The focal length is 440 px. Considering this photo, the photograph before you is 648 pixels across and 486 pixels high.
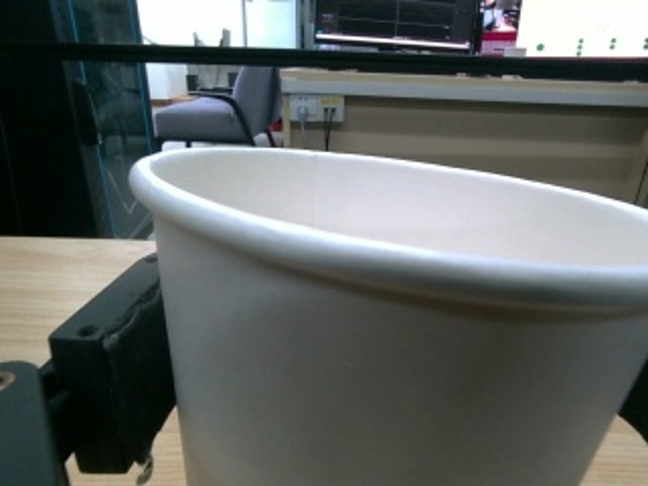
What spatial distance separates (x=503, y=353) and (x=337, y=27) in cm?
171.4

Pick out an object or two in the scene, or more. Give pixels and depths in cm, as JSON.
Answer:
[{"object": "cup", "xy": [406, 335], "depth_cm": 4.7}]

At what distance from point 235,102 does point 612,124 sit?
7.999ft

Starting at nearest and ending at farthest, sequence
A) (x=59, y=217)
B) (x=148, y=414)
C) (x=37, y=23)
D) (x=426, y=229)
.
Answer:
(x=148, y=414)
(x=426, y=229)
(x=37, y=23)
(x=59, y=217)

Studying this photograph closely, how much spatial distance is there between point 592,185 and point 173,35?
3.877 m

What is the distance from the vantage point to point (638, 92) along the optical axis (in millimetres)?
1270

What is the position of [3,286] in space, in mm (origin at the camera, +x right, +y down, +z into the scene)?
(-209, 28, 296)

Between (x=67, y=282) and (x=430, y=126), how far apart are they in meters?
1.284

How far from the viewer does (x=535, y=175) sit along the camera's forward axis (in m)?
1.451

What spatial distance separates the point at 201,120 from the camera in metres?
3.063

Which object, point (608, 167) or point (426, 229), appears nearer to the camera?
point (426, 229)

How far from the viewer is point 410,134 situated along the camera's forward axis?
141.8cm

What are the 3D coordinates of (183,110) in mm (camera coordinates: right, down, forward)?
(-958, -908, 3057)

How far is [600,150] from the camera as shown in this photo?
1408 mm

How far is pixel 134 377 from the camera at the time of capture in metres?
0.067

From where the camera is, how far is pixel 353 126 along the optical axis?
1415 mm

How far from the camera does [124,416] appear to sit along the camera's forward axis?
2.53 inches

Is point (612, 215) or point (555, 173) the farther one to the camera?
point (555, 173)
